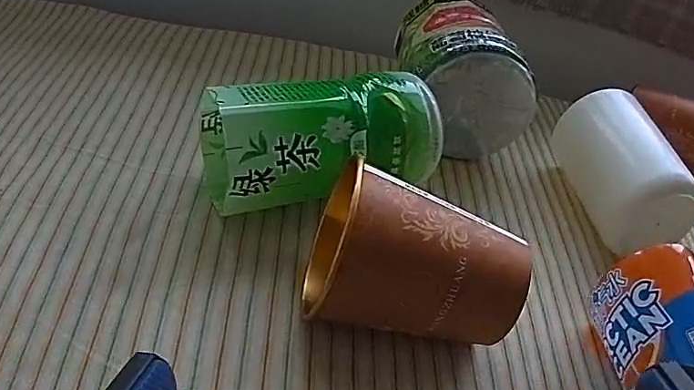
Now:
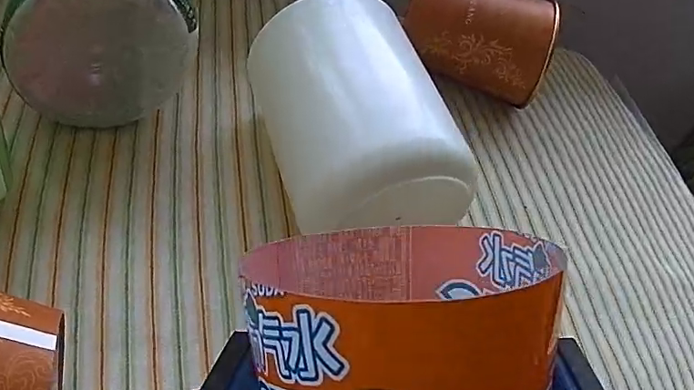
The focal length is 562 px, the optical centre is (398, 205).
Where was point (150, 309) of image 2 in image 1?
hidden
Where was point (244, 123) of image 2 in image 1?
[545, 169]
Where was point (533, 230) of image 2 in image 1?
out of view
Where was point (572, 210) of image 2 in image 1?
out of view
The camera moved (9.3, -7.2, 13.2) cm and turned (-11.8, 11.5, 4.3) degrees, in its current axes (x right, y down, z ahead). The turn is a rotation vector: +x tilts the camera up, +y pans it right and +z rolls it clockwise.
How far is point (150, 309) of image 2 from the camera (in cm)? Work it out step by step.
Same point in image 1: hidden, so can't triangulate
Depth ≈ 18.6 cm
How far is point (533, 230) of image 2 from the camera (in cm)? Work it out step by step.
Same point in image 1: out of view, so can't triangulate
Depth ≈ 28.9 cm
